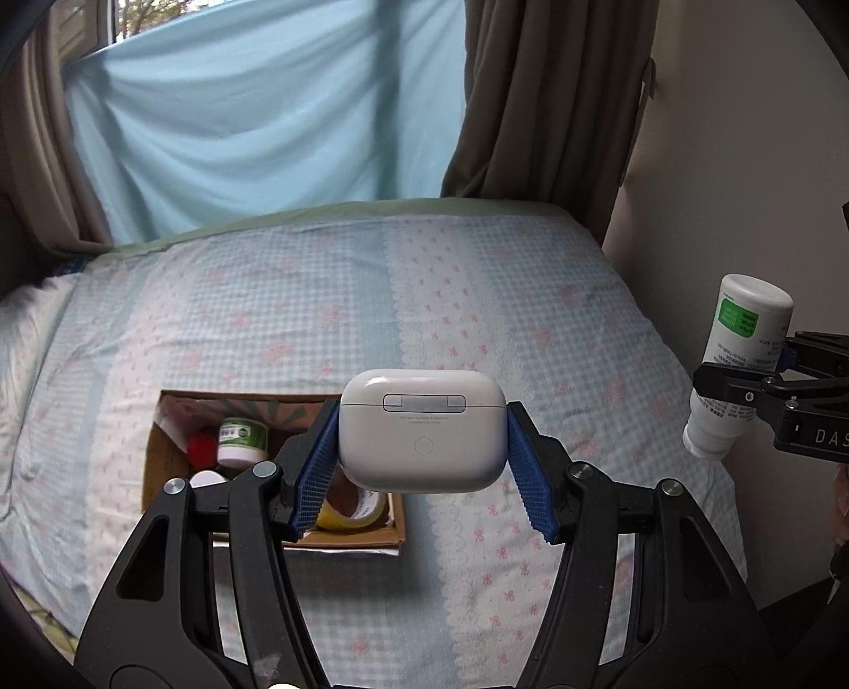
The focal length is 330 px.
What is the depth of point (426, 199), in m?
0.775
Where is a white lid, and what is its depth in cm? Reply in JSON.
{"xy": [366, 388], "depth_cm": 10.3}
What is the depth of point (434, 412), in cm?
10.1
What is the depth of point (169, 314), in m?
0.521
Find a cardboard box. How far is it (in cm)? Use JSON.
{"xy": [184, 412], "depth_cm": 35.3}
